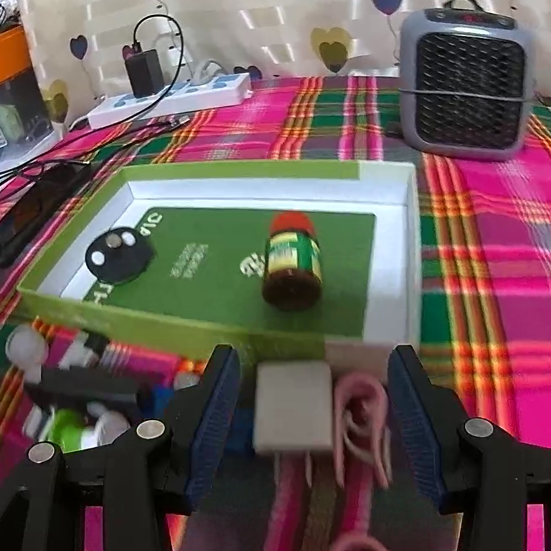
<question>Scanning the image left to right, which of the brown bottle at (292, 261) or the black round disc would the arm reach last?</question>
<answer>the brown bottle</answer>
<question>Which of the brown bottle at (292, 261) or the black round disc could be slid left, as the camera sees it, without getting any closer to the other?</question>
<answer>the black round disc</answer>
<question>Turned upside down by a half turn, would the image show the pink clip in its right half?</question>
<answer>no</answer>
